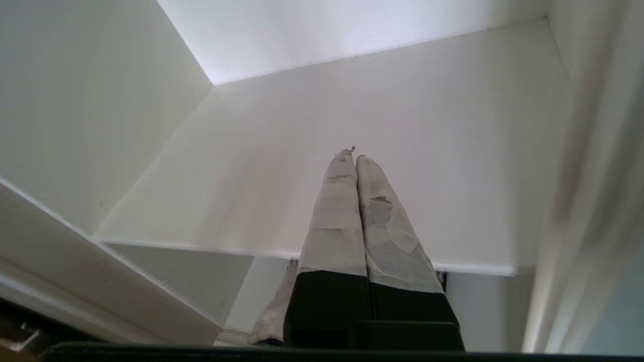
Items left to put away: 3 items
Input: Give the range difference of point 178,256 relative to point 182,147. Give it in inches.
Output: 4.8 in
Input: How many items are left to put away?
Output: There are 3 items left to put away.
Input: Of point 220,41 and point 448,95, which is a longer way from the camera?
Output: point 220,41
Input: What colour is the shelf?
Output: White
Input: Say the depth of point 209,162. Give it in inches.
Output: 22.4 in
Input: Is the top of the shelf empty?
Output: Yes, it is empty
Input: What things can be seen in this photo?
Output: A shelf, cabinet walls and a two-fingered gripper
